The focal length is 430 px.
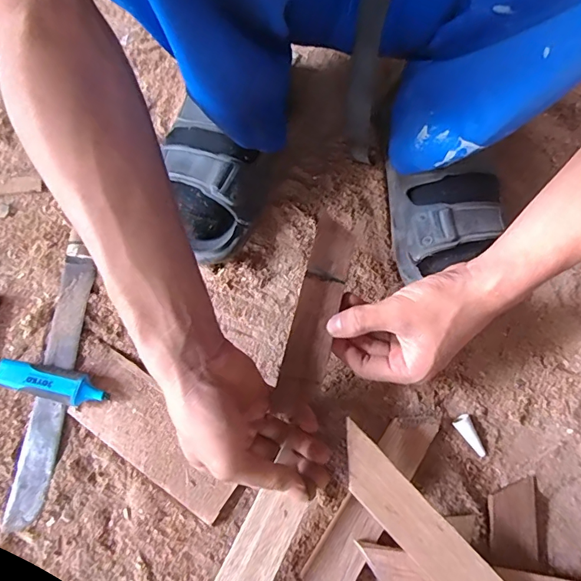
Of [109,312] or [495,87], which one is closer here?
[495,87]

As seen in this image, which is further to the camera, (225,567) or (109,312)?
(109,312)

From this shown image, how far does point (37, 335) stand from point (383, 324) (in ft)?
1.027

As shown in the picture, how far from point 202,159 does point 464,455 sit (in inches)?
14.26

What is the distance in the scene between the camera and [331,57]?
21.64 inches

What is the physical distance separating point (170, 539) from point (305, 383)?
16.1 cm

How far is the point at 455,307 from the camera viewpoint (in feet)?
1.041

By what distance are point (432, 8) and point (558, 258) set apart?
205 mm

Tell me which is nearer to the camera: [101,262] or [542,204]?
[101,262]

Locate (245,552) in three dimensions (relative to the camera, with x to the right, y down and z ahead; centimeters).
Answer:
(-3.2, 18.5, 30.3)

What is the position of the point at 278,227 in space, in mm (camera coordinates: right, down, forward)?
(-13, -65, 446)

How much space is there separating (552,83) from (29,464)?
46.2 centimetres

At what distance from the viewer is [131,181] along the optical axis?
11.03 inches

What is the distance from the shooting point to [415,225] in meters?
0.408

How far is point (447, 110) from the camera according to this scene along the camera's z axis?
13.65 inches

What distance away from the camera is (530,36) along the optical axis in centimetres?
24.1

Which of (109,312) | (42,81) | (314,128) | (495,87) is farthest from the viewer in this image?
(314,128)

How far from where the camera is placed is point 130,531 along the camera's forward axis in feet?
1.112

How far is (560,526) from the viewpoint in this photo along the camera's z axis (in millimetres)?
370

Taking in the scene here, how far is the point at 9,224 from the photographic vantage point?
0.446m

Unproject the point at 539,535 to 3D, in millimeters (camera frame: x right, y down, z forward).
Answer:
(208, 205, 362)

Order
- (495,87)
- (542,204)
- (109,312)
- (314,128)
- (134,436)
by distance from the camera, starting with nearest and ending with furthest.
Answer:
1. (495,87)
2. (542,204)
3. (134,436)
4. (109,312)
5. (314,128)

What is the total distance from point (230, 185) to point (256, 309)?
0.119 meters
